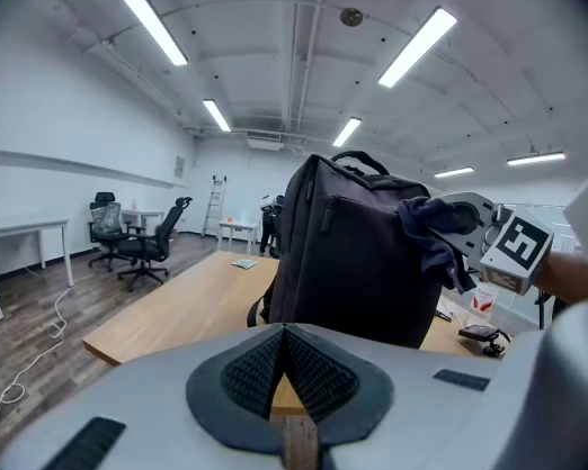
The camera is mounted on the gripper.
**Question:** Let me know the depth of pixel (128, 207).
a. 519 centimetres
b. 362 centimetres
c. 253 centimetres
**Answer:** c

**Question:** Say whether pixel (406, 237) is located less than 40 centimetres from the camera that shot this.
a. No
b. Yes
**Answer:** b

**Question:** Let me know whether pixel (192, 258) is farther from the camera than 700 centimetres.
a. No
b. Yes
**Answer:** a

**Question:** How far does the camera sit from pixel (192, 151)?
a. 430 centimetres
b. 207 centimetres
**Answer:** a

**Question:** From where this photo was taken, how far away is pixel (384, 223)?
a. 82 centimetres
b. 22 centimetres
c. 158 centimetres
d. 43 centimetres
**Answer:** b

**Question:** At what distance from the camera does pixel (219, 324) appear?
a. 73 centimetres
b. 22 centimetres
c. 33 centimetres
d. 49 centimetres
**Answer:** c

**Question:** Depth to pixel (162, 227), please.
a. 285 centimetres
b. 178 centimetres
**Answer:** b

